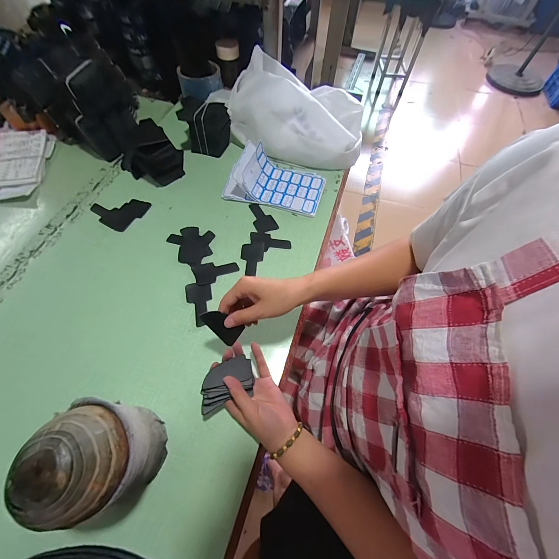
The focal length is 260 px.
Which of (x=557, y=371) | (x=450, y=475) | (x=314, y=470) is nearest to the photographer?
(x=557, y=371)

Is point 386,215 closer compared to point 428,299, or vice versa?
point 428,299

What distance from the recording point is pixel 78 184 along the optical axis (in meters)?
0.601

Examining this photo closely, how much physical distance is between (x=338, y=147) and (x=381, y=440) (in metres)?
0.581

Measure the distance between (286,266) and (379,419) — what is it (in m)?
0.305

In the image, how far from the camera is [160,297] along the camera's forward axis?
1.577ft

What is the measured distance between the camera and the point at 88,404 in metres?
0.283

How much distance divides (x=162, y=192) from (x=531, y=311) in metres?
0.643

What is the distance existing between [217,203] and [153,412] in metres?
0.421

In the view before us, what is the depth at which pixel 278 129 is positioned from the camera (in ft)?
2.031

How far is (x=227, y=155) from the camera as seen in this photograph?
0.691 metres

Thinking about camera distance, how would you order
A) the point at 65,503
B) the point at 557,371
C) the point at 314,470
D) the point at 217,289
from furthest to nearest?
1. the point at 217,289
2. the point at 314,470
3. the point at 65,503
4. the point at 557,371

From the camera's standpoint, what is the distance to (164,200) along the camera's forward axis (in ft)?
1.924

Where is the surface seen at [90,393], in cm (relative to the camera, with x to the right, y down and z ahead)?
(-28.5, 17.1, 39.8)

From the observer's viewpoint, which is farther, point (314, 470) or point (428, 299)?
point (314, 470)

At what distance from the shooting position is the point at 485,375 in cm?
18.4

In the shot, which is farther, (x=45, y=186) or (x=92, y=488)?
(x=45, y=186)

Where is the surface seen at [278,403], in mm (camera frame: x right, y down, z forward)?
(-2, 178, 380)

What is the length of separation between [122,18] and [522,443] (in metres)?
1.032

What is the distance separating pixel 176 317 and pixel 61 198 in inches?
15.70

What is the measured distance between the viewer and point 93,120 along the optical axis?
569 millimetres

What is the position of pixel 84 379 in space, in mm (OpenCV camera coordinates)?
(-299, 154, 408)

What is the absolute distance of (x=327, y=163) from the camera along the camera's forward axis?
0.642 meters
